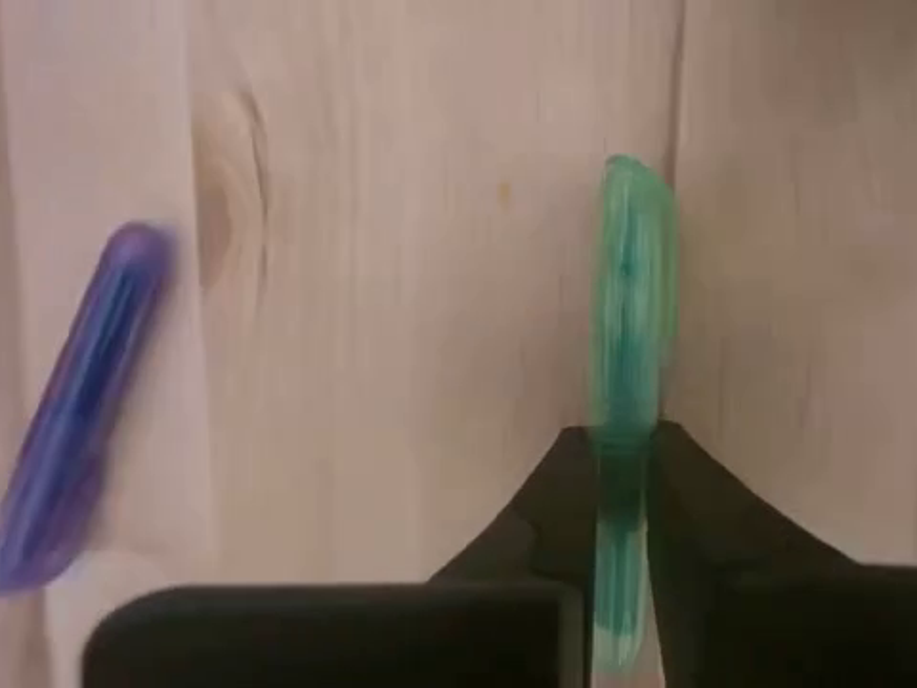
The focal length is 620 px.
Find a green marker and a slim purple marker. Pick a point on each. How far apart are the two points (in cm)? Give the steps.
Green marker: pixel (637, 274), depth ≈ 10.5 cm
Slim purple marker: pixel (54, 486), depth ≈ 13.3 cm
Difference across the image ≈ 13.0 cm
Depth difference = 13.3 - 10.5 = 2.8 cm
Distance = sqrt(difference across the image^2 + depth difference^2) = sqrt(13.0^2 + 2.8^2) = 13.3 cm
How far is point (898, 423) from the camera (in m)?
0.110
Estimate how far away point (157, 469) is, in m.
0.137
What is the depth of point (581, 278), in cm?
11.4
